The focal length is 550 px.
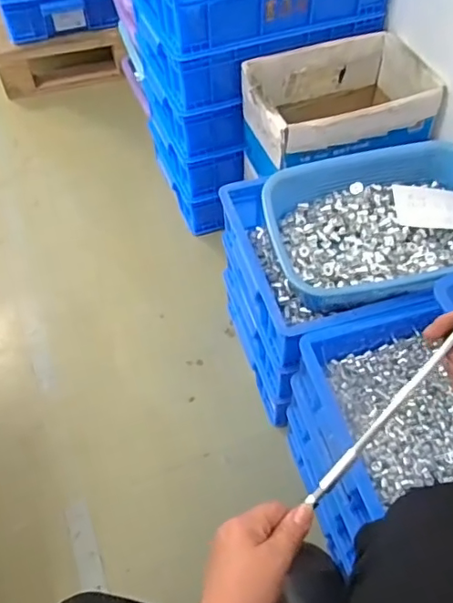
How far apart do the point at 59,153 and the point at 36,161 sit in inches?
2.33

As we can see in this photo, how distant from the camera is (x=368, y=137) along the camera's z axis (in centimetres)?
92.8

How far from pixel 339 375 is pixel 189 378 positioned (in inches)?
14.36

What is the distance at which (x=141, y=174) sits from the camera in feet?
4.557

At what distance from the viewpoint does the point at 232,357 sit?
1067mm

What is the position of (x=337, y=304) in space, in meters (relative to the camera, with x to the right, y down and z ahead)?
(0.164, 0.006, 0.800)

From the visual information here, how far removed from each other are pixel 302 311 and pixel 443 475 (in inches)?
11.70

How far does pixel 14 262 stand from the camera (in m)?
1.236

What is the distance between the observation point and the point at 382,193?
89.1cm

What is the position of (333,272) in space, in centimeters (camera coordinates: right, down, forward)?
(15.6, -4.0, 79.9)

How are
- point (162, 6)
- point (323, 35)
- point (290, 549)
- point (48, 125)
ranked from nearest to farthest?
point (290, 549) → point (162, 6) → point (323, 35) → point (48, 125)

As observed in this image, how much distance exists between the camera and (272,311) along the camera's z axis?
2.475ft

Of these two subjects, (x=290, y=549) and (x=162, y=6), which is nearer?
(x=290, y=549)

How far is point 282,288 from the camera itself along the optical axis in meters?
0.836

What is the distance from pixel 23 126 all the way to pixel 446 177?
1130mm

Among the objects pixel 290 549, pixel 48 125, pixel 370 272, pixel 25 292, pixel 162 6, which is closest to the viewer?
pixel 290 549

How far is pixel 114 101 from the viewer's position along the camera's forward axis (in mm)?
1540

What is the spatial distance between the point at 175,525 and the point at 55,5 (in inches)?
52.34

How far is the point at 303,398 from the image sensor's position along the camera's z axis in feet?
2.558

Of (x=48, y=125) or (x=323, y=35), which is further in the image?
(x=48, y=125)

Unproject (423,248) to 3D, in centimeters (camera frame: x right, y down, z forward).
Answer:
(29.8, -7.9, 82.2)

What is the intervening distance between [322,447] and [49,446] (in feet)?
1.617

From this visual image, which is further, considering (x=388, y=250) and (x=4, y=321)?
(x=4, y=321)
